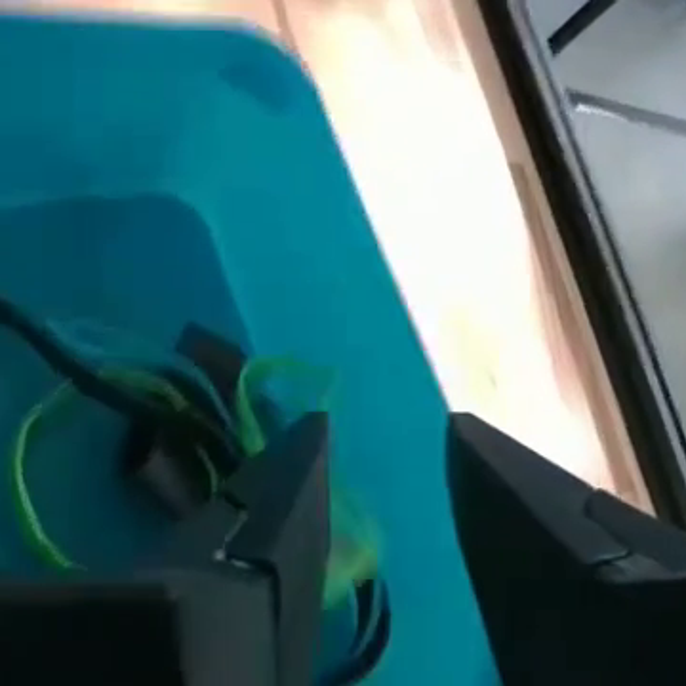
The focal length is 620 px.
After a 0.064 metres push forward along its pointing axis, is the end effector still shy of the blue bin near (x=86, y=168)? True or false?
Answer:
True
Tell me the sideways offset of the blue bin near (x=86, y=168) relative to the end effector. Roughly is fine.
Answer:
Left: 0.09 metres
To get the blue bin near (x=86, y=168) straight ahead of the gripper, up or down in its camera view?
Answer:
Up
